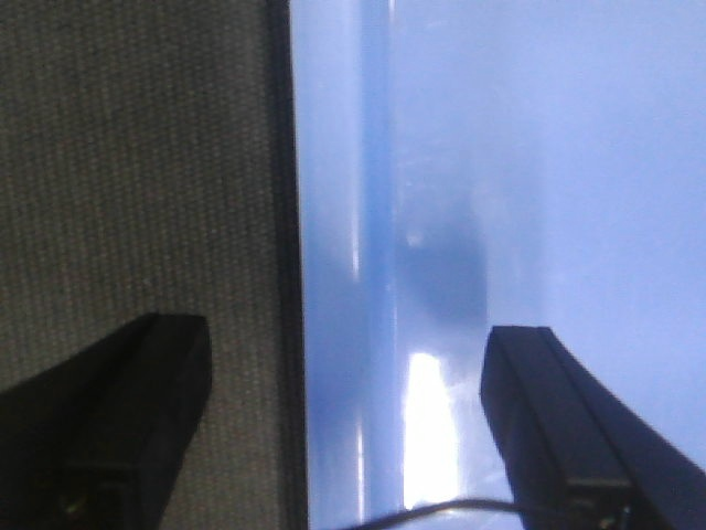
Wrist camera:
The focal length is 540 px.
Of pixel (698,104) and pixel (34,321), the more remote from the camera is pixel (34,321).
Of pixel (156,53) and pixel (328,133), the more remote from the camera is pixel (156,53).
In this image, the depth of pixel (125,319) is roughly 16.3 centimeters.
